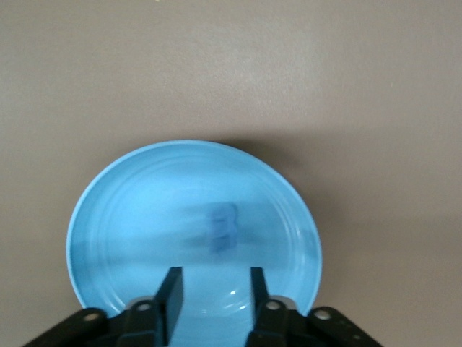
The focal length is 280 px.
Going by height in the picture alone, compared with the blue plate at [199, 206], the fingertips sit lower.
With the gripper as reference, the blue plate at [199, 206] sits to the left.
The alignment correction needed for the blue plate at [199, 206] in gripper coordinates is 2 cm left and 3 cm up.
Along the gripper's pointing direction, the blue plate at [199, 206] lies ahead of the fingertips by 6 cm.
